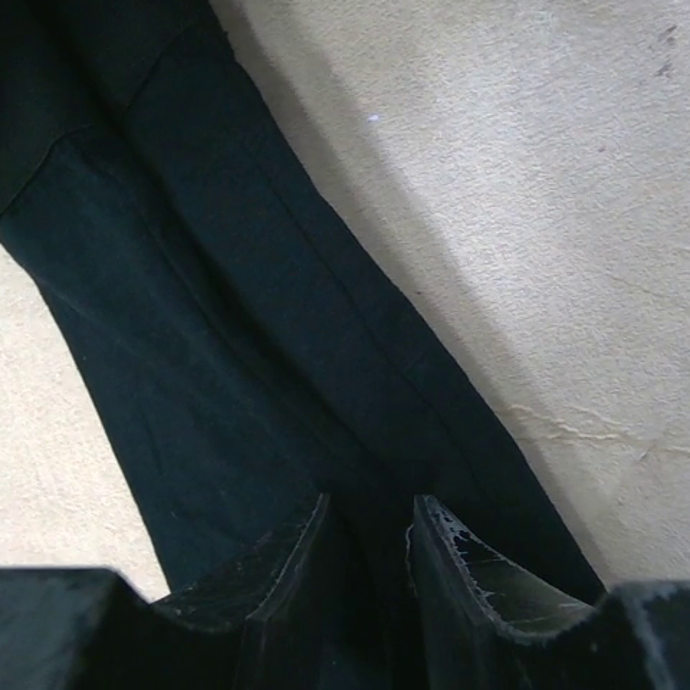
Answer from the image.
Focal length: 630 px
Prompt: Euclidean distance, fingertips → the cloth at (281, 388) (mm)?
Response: 34 millimetres

